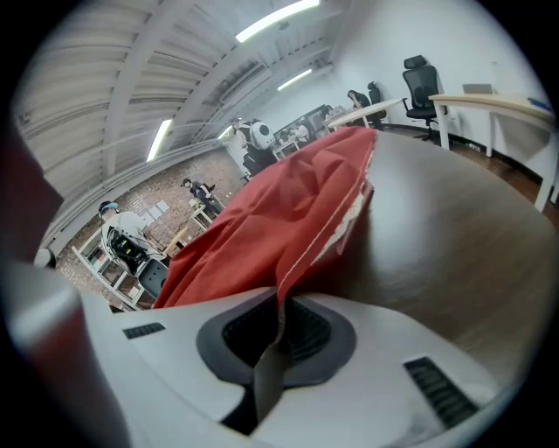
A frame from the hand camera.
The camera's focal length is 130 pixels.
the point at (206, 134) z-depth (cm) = 378
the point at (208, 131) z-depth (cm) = 374
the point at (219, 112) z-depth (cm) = 312
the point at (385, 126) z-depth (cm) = 227
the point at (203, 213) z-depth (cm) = 327
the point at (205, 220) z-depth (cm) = 369
